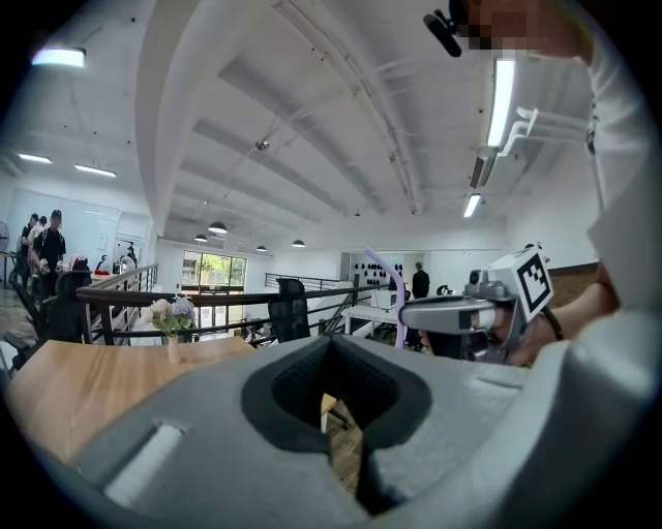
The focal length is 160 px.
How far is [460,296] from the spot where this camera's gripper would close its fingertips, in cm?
18.1

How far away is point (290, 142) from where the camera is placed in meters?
2.234

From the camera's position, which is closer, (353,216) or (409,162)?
(409,162)

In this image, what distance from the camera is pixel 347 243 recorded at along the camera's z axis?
6223 mm

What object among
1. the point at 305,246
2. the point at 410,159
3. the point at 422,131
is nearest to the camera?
the point at 422,131

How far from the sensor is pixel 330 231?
21.372 feet

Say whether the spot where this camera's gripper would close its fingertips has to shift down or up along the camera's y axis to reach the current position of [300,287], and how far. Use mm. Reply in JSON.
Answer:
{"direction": "down", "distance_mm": 185}

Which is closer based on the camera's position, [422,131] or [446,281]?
[422,131]

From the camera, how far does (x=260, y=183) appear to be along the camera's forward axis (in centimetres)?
418.1

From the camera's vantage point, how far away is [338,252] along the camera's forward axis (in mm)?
6197

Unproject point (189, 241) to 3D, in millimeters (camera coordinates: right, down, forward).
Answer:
(-6141, -901, 5415)

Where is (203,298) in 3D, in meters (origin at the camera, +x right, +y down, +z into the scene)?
(-0.845, 0.241, 0.853)

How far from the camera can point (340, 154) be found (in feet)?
9.831

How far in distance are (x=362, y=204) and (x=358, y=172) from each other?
187.4cm

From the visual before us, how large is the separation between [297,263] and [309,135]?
194.10 inches

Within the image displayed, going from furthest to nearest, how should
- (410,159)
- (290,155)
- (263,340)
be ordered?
(290,155), (410,159), (263,340)

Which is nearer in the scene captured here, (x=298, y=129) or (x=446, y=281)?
(x=298, y=129)

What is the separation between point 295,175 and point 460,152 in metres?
3.904

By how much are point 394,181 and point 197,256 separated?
815.4 cm

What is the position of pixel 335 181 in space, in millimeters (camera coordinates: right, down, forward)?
(138, -2280, 4115)

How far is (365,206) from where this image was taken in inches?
217.59

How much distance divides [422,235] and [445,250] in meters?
0.951

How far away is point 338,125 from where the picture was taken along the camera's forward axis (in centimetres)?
221.6

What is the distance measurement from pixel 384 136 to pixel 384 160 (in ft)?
3.457

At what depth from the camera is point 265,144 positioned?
1.755 metres

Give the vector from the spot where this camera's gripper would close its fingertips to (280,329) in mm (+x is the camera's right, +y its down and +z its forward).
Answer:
(-378, 447, 967)

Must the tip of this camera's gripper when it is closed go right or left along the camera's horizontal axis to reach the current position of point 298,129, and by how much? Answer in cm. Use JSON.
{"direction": "left", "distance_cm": 56.0}
